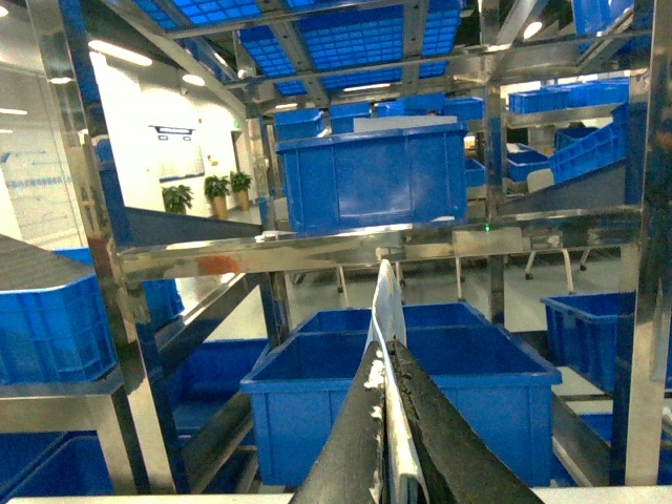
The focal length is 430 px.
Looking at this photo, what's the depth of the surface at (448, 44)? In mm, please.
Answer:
Around 914 mm.
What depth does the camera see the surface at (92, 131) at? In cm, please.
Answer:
Around 49.7 cm.
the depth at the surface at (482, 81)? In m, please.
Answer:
Around 1.068 m.
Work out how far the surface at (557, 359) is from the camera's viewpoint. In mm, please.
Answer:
Around 1172 mm.
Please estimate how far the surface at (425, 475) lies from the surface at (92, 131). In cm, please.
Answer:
Around 56.2 cm.
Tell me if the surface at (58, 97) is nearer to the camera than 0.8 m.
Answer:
Yes.
